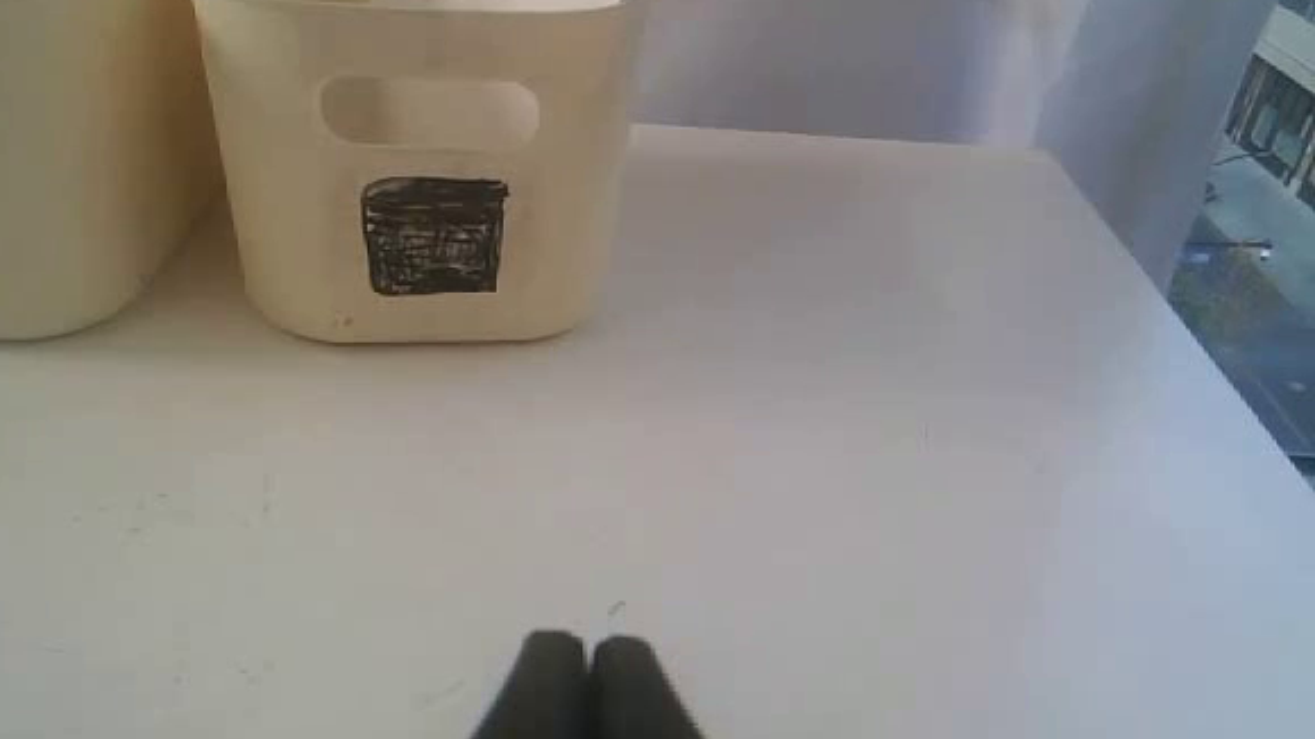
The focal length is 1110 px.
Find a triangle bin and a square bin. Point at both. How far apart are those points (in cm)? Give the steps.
Triangle bin: pixel (1, 159), depth ≈ 42.6 cm
Square bin: pixel (422, 159), depth ≈ 43.2 cm
Offset across the image ≈ 15.8 cm
Depth offset = 43.2 - 42.6 = 0.6 cm
Total distance = √(offset across the image² + depth offset²) = √(15.8² + 0.6²) = 15.8 cm
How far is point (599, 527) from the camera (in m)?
0.394
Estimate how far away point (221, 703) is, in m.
0.323
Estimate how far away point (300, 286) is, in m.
0.473
